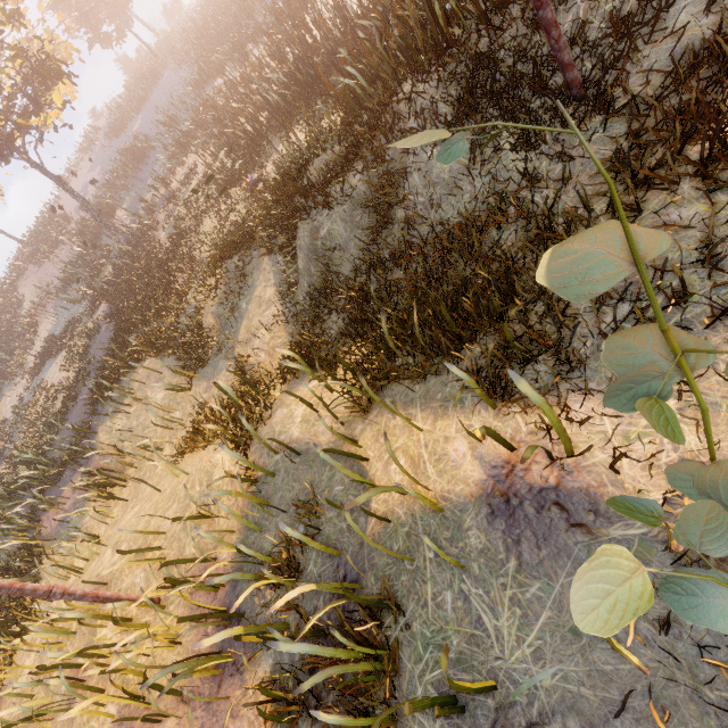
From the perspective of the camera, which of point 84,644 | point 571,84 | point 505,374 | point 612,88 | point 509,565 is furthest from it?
point 84,644

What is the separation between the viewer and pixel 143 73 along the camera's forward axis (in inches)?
1654

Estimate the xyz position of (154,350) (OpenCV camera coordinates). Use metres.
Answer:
(-6.90, -0.43, 11.97)

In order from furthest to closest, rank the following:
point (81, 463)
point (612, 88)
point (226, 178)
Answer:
point (226, 178)
point (81, 463)
point (612, 88)

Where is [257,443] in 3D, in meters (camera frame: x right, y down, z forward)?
(-1.91, 1.42, 6.52)

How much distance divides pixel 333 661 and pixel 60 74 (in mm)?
23407

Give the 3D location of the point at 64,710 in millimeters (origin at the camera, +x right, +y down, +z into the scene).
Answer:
(-4764, 5505, 5785)

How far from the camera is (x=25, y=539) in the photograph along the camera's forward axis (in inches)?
460

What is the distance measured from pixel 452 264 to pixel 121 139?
47.2m

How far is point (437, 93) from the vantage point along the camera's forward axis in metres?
6.21

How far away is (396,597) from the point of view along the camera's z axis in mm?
3463

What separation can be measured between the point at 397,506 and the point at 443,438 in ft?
2.96

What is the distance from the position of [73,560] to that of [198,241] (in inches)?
448

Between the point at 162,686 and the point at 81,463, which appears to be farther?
the point at 81,463

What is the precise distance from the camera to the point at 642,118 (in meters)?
4.36

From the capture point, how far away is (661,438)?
279 centimetres

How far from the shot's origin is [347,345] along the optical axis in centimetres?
706

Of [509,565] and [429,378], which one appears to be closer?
[509,565]

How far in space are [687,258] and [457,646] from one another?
3731 millimetres

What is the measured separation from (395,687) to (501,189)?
608cm

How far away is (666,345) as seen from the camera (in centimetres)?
165

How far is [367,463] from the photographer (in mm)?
4820

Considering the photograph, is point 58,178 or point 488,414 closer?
point 488,414
